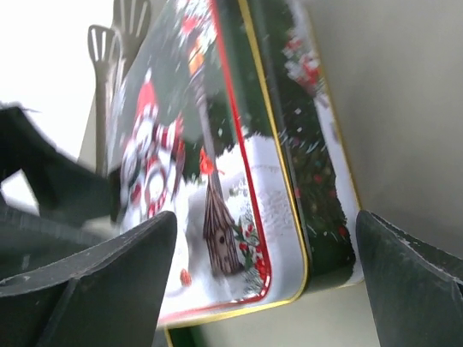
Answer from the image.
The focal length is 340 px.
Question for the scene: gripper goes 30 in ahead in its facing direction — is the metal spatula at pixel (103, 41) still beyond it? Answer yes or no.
no
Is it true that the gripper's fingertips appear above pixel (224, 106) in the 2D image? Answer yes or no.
no
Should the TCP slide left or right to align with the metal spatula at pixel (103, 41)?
left
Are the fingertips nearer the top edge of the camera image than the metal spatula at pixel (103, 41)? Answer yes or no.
no
